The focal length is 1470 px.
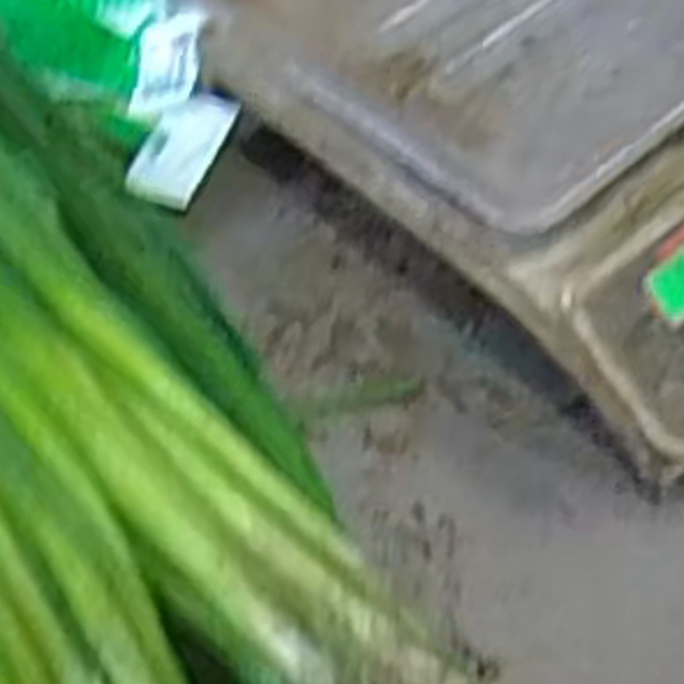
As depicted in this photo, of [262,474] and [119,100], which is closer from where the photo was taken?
[262,474]

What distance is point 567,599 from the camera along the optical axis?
2.054 feet

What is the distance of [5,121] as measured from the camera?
2.234 ft

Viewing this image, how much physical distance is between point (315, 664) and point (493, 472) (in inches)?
8.01

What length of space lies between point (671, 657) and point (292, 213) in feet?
1.013

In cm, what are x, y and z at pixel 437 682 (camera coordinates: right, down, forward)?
(3.1, 11.1, 47.8)

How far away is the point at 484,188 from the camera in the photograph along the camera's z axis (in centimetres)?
61.6

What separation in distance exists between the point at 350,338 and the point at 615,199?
15.1 centimetres

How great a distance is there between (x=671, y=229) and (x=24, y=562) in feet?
1.025

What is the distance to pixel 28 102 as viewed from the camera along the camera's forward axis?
0.722 meters

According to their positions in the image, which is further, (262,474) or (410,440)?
(410,440)

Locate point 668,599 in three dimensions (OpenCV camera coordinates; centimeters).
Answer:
(14.0, 11.0, 62.4)

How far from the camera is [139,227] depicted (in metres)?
0.713

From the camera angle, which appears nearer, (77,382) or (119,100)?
(77,382)

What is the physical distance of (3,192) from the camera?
2.014 feet

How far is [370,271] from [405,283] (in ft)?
0.090

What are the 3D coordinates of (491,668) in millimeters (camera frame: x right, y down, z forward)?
(62, 135, 606)

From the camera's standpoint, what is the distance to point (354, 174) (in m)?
0.684

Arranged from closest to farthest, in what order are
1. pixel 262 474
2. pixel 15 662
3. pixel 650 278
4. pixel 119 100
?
pixel 15 662 < pixel 262 474 < pixel 650 278 < pixel 119 100

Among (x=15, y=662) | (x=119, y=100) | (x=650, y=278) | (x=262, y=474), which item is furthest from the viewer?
(x=119, y=100)

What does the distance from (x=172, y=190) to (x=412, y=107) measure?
16.1cm

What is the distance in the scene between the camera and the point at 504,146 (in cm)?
63.3

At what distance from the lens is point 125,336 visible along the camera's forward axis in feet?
1.899
